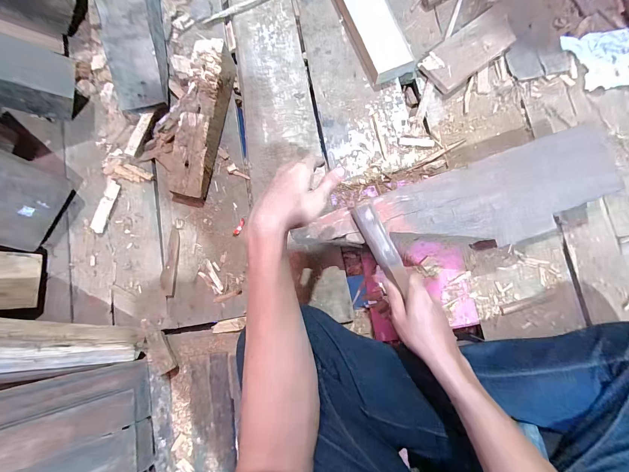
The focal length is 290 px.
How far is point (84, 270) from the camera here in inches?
22.05

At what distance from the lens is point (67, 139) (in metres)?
0.602

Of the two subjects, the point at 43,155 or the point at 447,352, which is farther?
the point at 43,155

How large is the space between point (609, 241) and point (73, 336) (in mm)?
937

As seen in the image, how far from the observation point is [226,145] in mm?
588

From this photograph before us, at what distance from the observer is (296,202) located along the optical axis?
302 mm

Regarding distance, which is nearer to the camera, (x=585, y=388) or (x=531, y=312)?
(x=585, y=388)

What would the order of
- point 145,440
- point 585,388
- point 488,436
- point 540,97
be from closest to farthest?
1. point 488,436
2. point 585,388
3. point 145,440
4. point 540,97

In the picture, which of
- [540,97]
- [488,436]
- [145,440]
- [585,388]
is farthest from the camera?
[540,97]

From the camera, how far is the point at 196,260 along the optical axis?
1.831ft

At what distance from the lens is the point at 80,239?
573 millimetres

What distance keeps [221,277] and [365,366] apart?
0.314m

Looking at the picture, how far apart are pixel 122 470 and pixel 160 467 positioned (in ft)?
0.260

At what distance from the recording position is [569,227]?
537 millimetres

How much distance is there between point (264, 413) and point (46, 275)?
55.6 centimetres

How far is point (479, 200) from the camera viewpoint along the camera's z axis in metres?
0.459

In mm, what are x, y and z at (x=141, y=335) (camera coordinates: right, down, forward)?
(-314, 181, 523)

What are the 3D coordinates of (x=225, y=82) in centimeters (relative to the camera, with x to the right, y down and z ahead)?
(-17.5, -30.4, 57.0)

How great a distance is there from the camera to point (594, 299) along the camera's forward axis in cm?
51.7

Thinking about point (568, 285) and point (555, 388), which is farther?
point (568, 285)

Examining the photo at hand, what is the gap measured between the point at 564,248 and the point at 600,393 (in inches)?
10.10

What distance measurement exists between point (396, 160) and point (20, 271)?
0.729 metres

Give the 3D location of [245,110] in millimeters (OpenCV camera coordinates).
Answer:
(-145, -262, 604)
